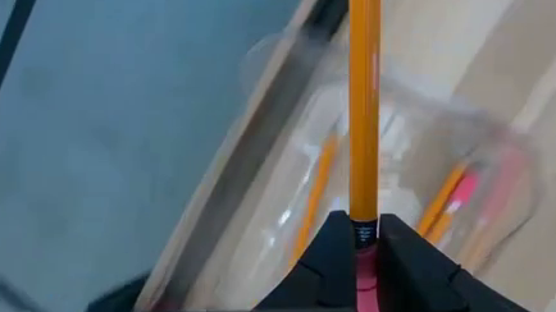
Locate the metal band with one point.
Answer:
[365, 234]

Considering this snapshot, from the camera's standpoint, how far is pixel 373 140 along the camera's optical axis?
0.093 meters

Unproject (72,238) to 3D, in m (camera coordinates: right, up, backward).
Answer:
(-0.581, -0.238, -1.263)

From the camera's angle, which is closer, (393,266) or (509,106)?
(393,266)

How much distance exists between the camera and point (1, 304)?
4.495 feet

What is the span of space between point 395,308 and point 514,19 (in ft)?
0.897

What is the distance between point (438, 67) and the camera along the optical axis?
293 mm

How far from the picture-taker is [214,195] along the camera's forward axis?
344 millimetres

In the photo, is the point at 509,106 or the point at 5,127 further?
the point at 5,127

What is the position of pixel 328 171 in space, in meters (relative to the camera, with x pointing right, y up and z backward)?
(0.041, -0.013, -0.323)

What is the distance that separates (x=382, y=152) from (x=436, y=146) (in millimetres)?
40

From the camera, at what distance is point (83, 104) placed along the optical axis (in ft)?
4.065

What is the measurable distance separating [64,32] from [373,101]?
1.357m

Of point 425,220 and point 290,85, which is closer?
point 425,220

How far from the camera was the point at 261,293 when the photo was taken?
346 mm

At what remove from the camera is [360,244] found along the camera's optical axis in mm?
83

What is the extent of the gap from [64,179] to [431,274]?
1357 mm

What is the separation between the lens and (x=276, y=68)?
32.0 centimetres
